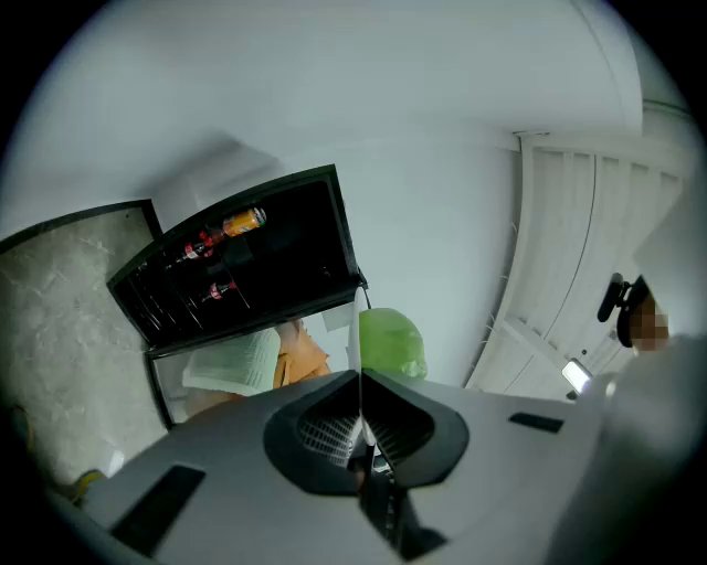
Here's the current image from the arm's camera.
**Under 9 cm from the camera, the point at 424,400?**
yes

